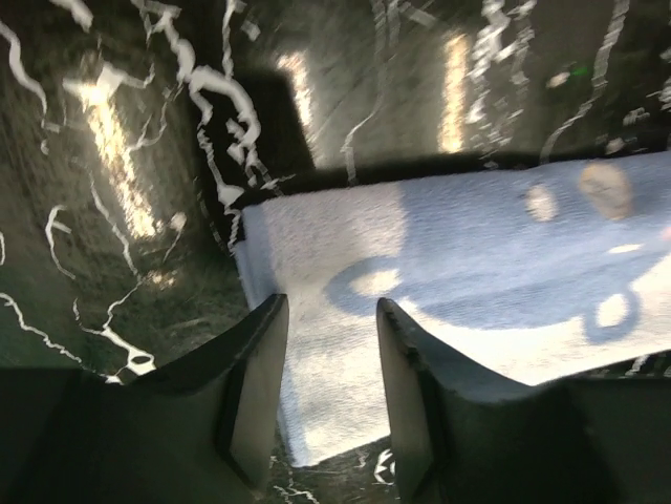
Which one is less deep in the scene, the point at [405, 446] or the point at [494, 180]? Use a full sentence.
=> Of the point at [405, 446] and the point at [494, 180], the lower depth value goes to the point at [405, 446].
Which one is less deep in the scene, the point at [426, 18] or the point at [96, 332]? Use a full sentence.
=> Of the point at [426, 18] and the point at [96, 332], the lower depth value goes to the point at [426, 18].
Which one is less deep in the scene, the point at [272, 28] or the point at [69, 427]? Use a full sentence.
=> Of the point at [272, 28] and the point at [69, 427], the lower depth value goes to the point at [69, 427].
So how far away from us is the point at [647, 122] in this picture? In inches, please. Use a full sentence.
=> The range from the camera to the point at [647, 122] is 7.1in.
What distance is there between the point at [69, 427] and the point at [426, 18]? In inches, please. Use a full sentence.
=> In the real scene, the point at [69, 427] and the point at [426, 18] are separated by 5.8in, point to point.
